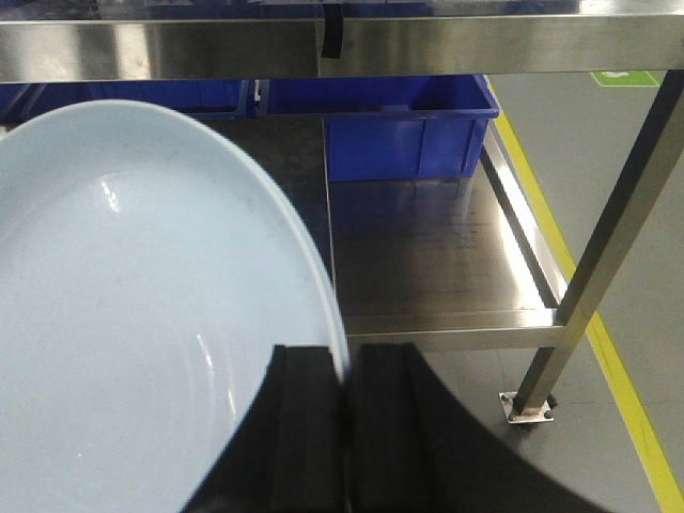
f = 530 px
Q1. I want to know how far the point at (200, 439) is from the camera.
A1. 6.2 in

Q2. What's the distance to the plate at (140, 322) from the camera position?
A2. 6.9 in

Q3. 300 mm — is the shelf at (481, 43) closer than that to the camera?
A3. No

